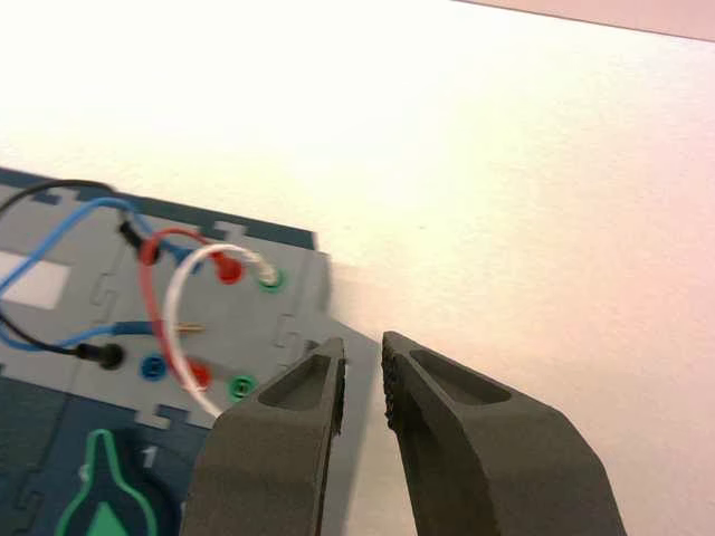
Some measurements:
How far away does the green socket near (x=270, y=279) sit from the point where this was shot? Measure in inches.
9.4 inches.
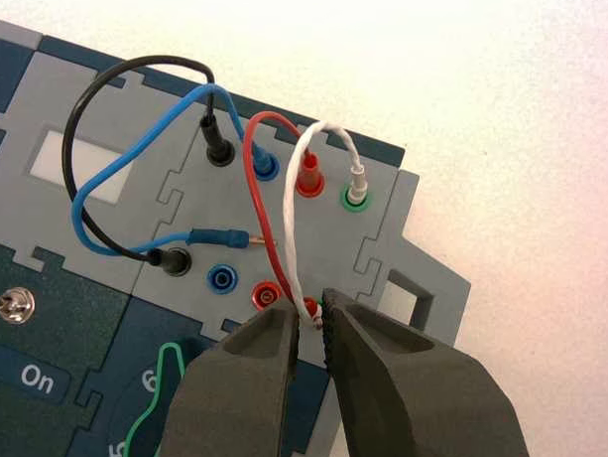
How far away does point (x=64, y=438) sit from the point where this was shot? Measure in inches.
7.1 inches.
